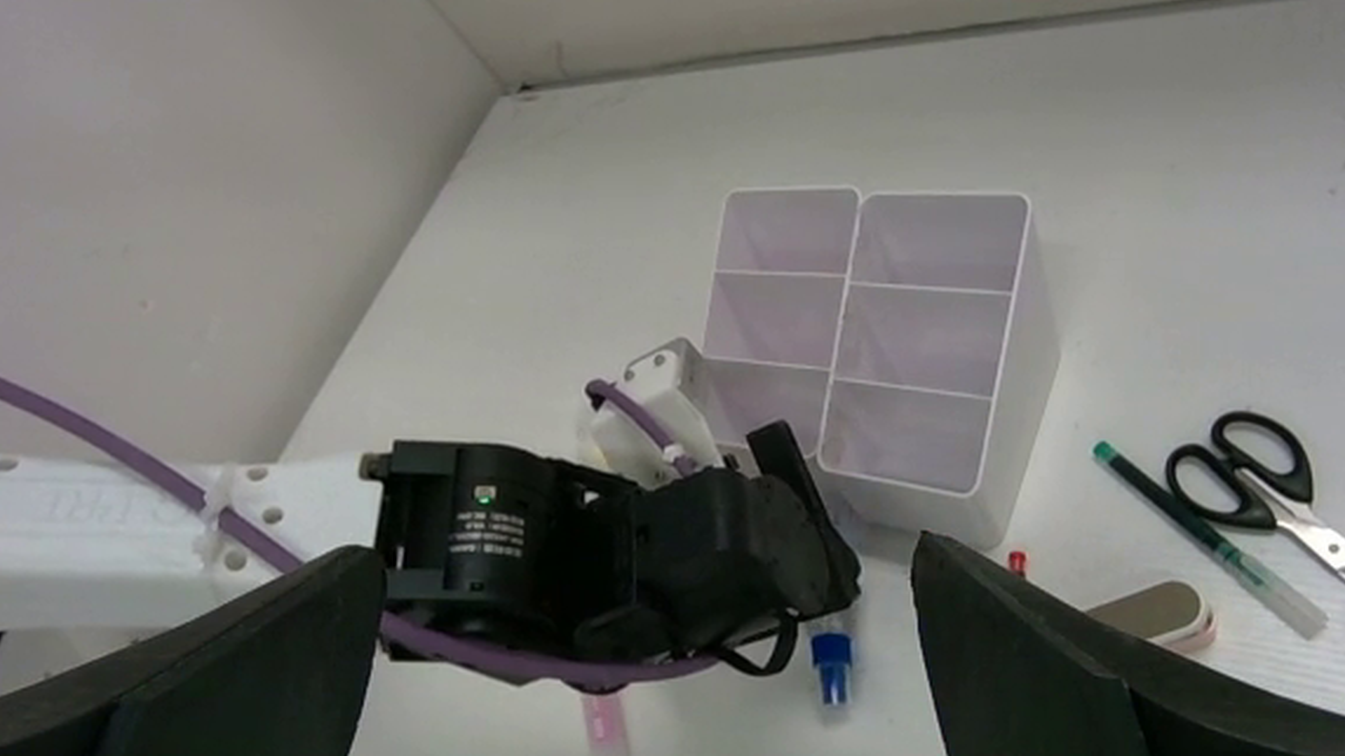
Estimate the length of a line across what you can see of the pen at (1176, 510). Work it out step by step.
Real size ≈ 14.1 cm
Edge pixels: (1097, 444), (1320, 631)
Size in pixels = √((1320 − 1097)² + (631 − 444)²) = 291 px
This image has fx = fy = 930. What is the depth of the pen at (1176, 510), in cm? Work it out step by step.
Distance from the camera = focal length × real size ÷ size in pixels = 930 × 14.1 ÷ 291 = 45.1 cm
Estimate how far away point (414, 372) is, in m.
0.883
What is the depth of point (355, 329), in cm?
101.2
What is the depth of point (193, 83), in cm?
85.7
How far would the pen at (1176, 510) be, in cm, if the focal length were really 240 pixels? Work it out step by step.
Distance from the camera = focal length × real size ÷ size in pixels = 240 × 14.1 ÷ 291 = 11.6 cm
